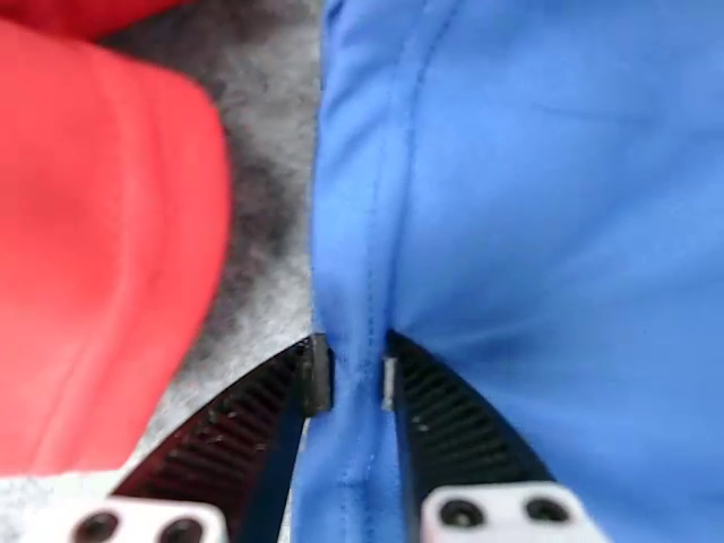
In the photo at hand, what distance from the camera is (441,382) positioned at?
4.09 inches

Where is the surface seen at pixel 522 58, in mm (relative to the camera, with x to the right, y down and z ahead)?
(33, -39, 97)

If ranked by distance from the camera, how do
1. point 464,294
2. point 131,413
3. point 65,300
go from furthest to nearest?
point 464,294, point 131,413, point 65,300

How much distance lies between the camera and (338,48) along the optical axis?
0.095 metres

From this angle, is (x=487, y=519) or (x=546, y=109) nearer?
(x=487, y=519)

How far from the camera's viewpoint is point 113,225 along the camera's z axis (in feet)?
0.215

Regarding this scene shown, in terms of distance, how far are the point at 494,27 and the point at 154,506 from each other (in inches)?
3.83

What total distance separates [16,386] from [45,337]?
0.013 m

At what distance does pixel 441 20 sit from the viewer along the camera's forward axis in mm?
95

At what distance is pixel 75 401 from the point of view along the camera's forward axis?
8.4 centimetres

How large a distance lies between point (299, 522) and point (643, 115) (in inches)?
4.65

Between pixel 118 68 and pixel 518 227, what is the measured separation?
8.0 cm

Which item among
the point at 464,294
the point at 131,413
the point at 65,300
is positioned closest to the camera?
the point at 65,300

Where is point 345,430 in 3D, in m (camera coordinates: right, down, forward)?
(-0.001, 0.039, 0.122)

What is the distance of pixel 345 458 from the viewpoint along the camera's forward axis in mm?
125

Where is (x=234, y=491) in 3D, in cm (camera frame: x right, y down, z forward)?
(-1.7, 3.5, 7.9)

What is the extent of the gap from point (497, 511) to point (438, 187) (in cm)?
6.0

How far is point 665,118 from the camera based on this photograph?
102mm

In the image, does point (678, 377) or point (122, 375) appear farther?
point (678, 377)

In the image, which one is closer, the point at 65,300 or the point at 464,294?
the point at 65,300

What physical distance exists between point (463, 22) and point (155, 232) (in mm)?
67

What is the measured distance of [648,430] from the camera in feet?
0.403

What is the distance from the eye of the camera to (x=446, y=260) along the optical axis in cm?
11.1
